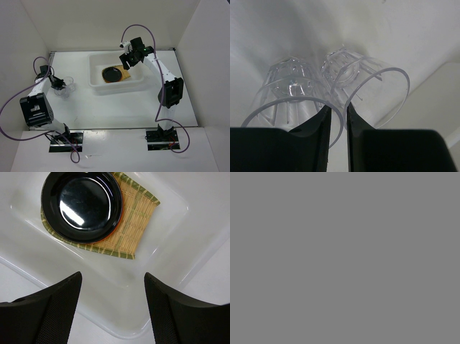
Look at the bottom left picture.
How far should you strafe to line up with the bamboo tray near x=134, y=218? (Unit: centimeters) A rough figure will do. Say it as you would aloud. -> four centimetres right
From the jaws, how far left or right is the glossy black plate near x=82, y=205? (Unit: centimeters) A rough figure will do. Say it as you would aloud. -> seven centimetres left
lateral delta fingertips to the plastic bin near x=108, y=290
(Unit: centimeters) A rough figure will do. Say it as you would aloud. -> two centimetres left
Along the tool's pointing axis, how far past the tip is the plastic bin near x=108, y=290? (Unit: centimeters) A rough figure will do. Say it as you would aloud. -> seven centimetres
